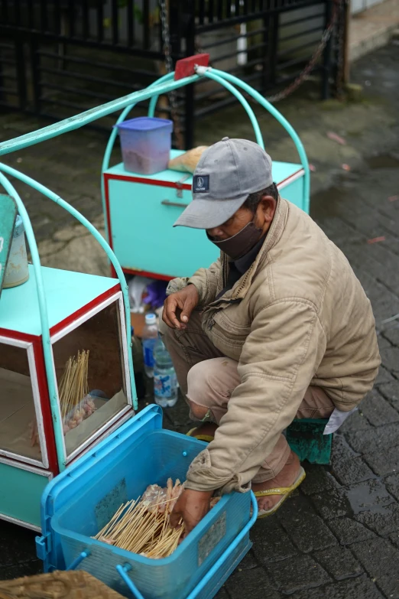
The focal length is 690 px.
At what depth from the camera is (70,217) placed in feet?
16.9

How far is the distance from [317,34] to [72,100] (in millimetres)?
3665

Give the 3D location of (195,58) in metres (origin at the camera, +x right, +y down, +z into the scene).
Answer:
(-0.02, -1.22, 3.50)

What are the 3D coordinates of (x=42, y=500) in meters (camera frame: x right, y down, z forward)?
(-0.51, 0.65, 2.21)

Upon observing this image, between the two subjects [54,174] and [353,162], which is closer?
[54,174]

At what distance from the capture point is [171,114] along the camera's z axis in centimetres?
591

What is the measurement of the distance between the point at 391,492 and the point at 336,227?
3.08 metres

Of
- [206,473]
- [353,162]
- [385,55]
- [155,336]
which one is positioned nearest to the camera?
[206,473]

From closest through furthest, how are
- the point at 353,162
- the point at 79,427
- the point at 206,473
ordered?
the point at 206,473, the point at 79,427, the point at 353,162

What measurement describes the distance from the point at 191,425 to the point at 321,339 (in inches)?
47.5

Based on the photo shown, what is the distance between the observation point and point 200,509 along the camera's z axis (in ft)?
7.34

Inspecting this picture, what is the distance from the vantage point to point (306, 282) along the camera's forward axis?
2309 millimetres

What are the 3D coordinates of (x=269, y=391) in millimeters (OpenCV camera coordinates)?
(225, 295, 2213)

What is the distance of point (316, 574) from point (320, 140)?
5.52 meters

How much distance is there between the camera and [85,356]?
8.77 ft

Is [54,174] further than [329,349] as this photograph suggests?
Yes

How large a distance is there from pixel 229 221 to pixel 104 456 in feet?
3.07

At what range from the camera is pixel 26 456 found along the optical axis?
2479mm

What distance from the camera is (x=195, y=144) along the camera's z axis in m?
6.52

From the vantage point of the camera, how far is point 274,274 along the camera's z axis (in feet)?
7.64

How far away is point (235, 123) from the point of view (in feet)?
24.2

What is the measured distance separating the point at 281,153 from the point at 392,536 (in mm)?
4685

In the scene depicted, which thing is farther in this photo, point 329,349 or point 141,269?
point 141,269
